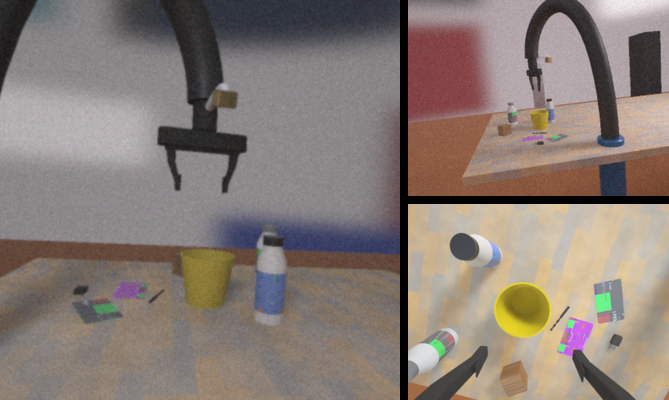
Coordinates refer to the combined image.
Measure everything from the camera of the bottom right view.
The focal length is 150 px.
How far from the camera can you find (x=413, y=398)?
1177 mm

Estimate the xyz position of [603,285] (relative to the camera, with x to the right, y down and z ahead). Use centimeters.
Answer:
(12.7, -3.4, 30.7)

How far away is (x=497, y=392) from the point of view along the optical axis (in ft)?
1.160

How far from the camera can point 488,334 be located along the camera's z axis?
0.321 meters

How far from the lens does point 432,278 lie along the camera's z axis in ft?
0.950

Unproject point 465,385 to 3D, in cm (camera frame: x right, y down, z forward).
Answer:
(-17.8, 20.1, 34.6)

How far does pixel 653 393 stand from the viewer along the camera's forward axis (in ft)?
1.208

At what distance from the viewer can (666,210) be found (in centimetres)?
28.3

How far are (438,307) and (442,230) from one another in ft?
0.509

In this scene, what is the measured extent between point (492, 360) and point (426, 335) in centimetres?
15.9

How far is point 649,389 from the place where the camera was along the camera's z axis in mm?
365

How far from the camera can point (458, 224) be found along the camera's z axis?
10.66 inches

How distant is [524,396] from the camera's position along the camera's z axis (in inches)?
14.10

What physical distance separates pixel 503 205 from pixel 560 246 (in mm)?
127

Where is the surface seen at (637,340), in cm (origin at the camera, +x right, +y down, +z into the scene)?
(21.0, 8.4, 33.7)
